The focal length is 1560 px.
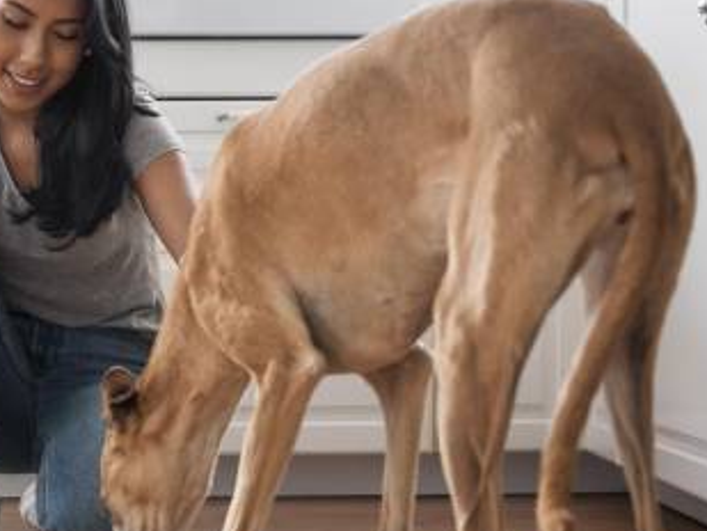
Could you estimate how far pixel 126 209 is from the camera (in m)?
2.18

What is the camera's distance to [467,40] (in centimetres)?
124

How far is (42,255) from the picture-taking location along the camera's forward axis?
7.22 ft

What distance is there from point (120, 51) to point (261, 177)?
677mm

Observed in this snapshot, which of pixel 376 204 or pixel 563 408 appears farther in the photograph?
pixel 376 204

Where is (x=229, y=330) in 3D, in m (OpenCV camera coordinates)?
(-0.11, 0.06, 1.41)

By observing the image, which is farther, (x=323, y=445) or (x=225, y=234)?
(x=323, y=445)

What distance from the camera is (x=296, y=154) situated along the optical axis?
1.36 m

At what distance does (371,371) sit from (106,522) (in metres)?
0.72

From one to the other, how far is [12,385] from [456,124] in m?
1.18

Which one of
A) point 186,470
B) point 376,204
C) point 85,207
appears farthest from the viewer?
point 85,207

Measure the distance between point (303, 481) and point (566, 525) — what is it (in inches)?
81.0

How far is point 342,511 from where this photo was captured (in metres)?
2.90

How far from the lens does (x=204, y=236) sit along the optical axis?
144 centimetres

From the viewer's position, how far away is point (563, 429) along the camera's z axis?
1110 mm

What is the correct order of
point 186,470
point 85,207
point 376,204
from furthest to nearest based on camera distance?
point 85,207, point 186,470, point 376,204

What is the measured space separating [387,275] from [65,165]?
0.85 meters

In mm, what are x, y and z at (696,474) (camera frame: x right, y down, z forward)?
(499, 305, 2374)

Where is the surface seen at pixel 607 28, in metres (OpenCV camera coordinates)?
(0.19, -0.18, 1.21)

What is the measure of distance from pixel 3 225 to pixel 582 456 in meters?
1.40

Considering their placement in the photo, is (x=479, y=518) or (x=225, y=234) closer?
(x=479, y=518)

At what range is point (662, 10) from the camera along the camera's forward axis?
254 cm

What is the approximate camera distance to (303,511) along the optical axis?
289 centimetres
